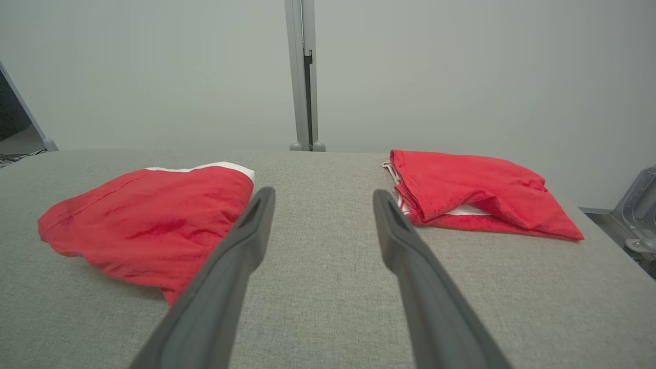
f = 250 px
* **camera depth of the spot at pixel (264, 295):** 0.223 m
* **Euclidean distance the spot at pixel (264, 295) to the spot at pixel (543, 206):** 0.333 m
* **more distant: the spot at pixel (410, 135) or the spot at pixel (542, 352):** the spot at pixel (410, 135)
